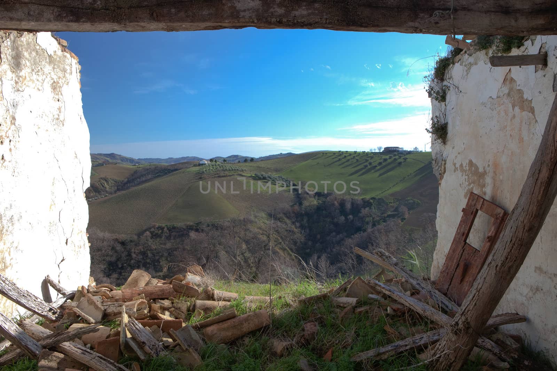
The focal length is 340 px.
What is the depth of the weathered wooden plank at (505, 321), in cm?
270.1
